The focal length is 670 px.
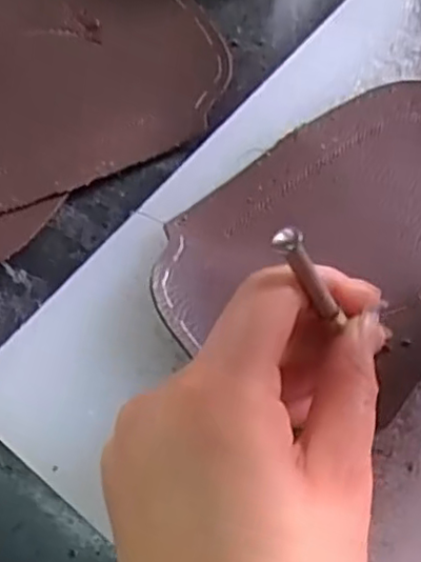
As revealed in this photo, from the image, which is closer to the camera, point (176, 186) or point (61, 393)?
point (61, 393)

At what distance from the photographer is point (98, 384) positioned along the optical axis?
0.24m

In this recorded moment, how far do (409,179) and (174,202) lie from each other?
0.09 meters

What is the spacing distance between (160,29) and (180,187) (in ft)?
0.32

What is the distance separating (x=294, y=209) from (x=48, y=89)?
13.0cm

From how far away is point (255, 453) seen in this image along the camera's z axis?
155mm

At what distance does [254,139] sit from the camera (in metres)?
0.28

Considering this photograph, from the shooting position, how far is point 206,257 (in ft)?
0.83

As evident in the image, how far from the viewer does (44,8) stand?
12.98 inches

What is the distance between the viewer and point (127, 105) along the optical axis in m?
0.32

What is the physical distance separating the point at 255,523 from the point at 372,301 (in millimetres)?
91

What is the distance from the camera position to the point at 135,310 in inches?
9.80

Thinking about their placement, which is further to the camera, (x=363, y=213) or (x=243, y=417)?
(x=363, y=213)

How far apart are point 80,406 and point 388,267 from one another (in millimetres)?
127

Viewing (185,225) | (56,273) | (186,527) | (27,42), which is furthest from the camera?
(27,42)

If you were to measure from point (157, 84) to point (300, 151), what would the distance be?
8.1 cm

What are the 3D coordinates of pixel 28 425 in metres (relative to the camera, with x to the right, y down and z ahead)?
(-0.064, 0.051, 0.229)

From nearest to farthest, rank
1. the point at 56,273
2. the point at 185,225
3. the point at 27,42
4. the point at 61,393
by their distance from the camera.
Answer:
the point at 61,393
the point at 185,225
the point at 56,273
the point at 27,42

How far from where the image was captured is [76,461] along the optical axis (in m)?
0.22

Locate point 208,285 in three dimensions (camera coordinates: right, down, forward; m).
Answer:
(-0.001, 0.002, 0.246)

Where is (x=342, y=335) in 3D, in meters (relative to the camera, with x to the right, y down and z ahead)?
(0.040, 0.017, 0.204)

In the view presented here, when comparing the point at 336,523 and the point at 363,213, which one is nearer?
the point at 336,523

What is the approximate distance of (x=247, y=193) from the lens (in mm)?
270
